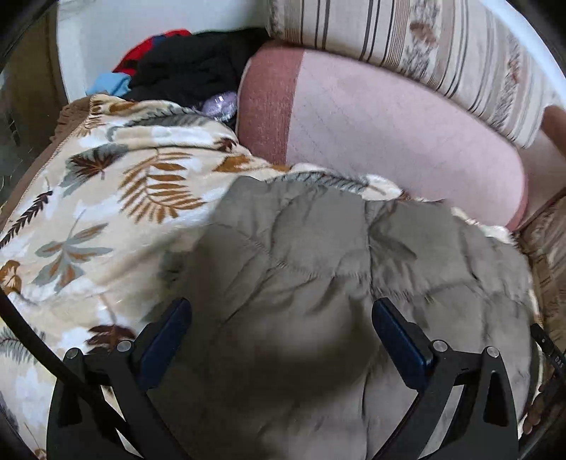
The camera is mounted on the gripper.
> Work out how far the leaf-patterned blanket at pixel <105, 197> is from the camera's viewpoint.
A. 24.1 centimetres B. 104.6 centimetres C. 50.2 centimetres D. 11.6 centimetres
A. 24.1 centimetres
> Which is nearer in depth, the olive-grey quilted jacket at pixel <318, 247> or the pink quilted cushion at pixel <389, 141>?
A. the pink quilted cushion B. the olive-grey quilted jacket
B. the olive-grey quilted jacket
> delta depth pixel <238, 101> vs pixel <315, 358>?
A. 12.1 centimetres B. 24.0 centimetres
B. 24.0 centimetres
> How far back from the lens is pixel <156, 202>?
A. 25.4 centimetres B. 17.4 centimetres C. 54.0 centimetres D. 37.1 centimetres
A. 25.4 centimetres
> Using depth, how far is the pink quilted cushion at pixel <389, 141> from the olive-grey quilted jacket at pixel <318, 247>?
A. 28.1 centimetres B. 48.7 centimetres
A. 28.1 centimetres
